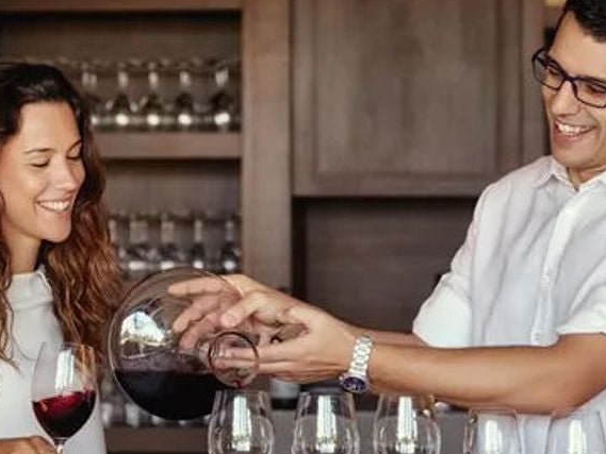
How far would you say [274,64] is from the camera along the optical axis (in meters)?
4.51

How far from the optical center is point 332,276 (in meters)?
4.91

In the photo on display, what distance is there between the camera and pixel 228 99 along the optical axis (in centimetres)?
459

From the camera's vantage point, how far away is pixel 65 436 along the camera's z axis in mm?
2145

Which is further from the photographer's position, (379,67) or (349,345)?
(379,67)

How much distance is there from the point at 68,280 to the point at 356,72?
2.08 m

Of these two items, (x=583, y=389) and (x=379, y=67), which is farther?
(x=379, y=67)

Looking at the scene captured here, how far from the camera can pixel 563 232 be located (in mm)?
2579

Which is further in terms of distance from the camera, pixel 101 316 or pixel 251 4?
pixel 251 4

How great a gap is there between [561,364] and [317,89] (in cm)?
234

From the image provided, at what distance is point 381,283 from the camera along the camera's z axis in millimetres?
4908

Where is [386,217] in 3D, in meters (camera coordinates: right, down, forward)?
(0.24, -0.03, 4.91)

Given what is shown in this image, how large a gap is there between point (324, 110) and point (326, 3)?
11.0 inches

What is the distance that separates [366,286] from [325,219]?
226mm

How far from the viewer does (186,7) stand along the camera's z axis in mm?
4576

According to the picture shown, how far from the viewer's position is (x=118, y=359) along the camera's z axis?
7.13 ft

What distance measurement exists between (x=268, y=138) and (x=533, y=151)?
2.25ft

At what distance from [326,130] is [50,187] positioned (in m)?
2.13

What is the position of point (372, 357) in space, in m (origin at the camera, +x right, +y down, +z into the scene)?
(0.09, 0.17, 2.24)

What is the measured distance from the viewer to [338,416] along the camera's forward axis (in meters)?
1.91

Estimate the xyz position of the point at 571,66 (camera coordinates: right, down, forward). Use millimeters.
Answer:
(379, -227, 2438)
